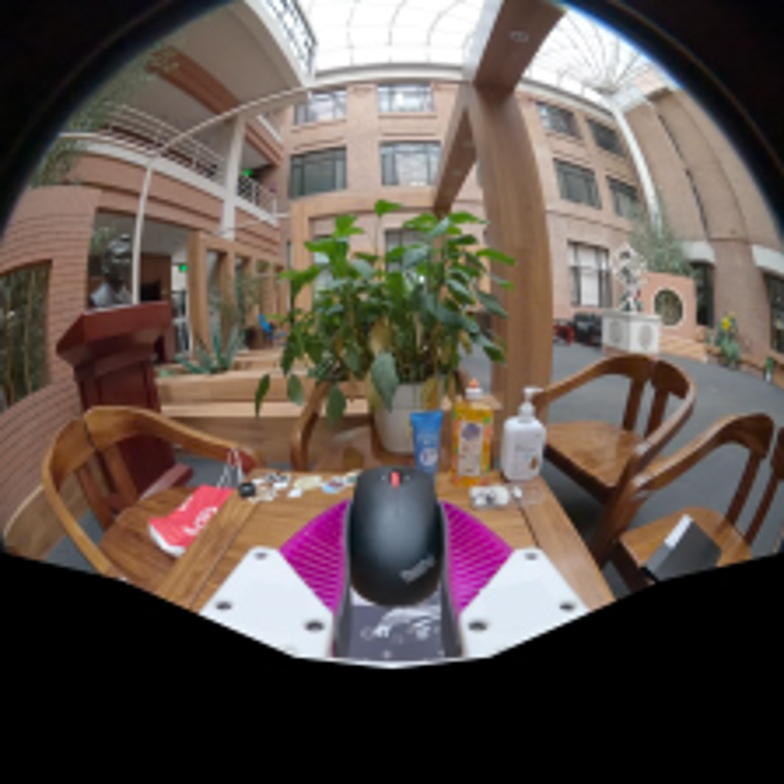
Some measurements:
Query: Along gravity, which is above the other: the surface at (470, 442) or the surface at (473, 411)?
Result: The surface at (473, 411)
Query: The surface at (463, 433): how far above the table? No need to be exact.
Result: About 118 mm
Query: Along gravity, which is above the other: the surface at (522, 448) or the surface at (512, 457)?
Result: The surface at (522, 448)
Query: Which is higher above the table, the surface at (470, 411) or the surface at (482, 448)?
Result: The surface at (470, 411)
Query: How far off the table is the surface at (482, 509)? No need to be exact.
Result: About 0 mm
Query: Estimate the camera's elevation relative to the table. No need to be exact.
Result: About 368 mm
